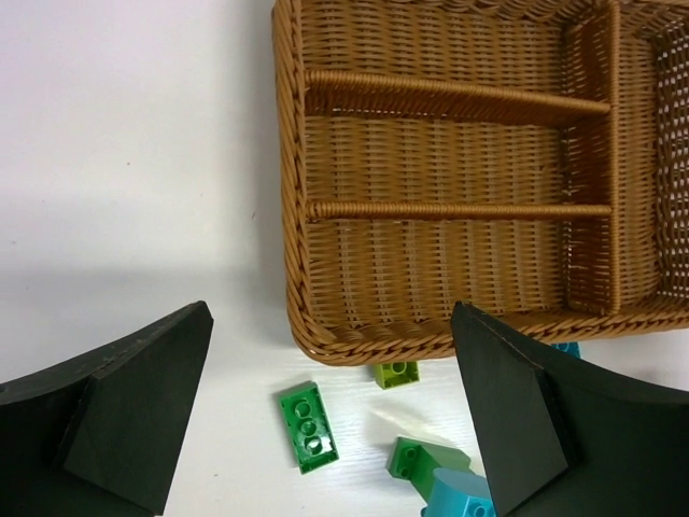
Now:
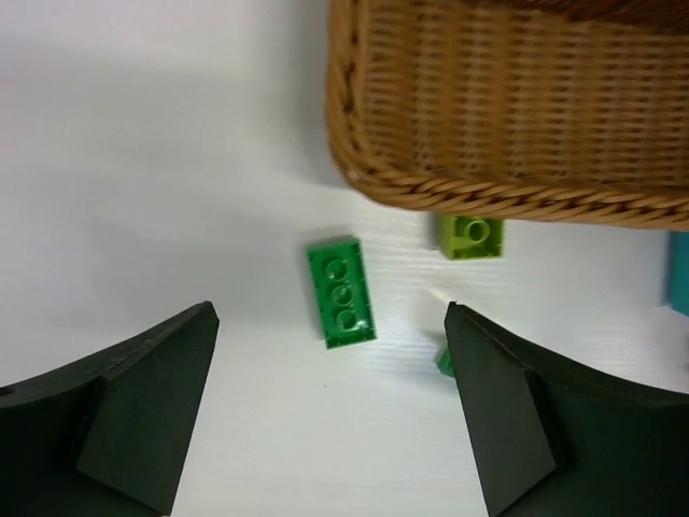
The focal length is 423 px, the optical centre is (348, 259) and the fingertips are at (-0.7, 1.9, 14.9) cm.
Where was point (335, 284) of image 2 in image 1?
[302, 420]
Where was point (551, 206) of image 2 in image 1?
[441, 347]
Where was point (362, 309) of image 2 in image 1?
[325, 437]
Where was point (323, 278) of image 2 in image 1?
[293, 417]
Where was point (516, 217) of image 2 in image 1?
[420, 358]
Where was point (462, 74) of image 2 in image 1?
[370, 262]
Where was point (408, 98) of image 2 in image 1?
[337, 282]
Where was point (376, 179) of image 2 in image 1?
[325, 350]
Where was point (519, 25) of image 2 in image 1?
[401, 228]
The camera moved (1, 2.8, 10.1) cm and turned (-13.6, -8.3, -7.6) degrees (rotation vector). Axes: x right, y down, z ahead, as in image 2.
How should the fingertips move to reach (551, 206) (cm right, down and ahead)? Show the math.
Same point in image 1: (441, 347)
Lens distortion: small
Corrected for the turn = (441, 347) rotated by (13.6, 8.3, 7.6) degrees = (499, 263)
Shift in y = 263 - 206 = 57 px
Pixels from centre = 263 - 259 = 4 px
Depth = (focal length · move down - pixels from centre · move ahead) / shift = (423 · 2.8 - 4 · 10.1) / 57 = (1184.4 - 40.4) / 57 = 1144 / 57 = 20.1 cm
Right of the camera = (x - centre x) · depth / focal length = (551 - 348) · 20.1 / 423 = 9.6 cm
Down from the camera = (y - centre y) · depth / focal length = (206 - 259) · 20.1 / 423 = -2.5 cm
From the fingertips = (right, down, depth) - fingertips = (9.6, -2.5, 20.1) - (-0.7, 1.9, 14.9) = (10.3, -4.4, 5.2) cm
Would closing now pinch that exact spot? no
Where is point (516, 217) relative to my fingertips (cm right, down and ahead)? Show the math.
Same point in image 1: (420, 358)
Lens distortion: small
Corrected for the turn = (420, 358) rotated by (13.6, 8.3, 7.6) degrees = (475, 270)
Shift in y = 270 - 217 = 53 px
Pixels from centre = 270 - 259 = 11 px
Depth = (focal length · move down - pixels from centre · move ahead) / shift = (423 · 2.8 - 11 · 10.1) / 53 = (1184.4 - 111.1) / 53 = 1073.3 / 53 = 20.3 cm
Right of the camera = (x - centre x) · depth / focal length = (516 - 348) · 20.3 / 423 = 8.1 cm
Down from the camera = (y - centre y) · depth / focal length = (217 - 259) · 20.3 / 423 = -2.0 cm
From the fingertips = (right, down, depth) - fingertips = (8.1, -2.0, 20.3) - (-0.7, 1.9, 14.9) = (8.8, -3.9, 5.4) cm
Would closing now pinch that exact spot? no
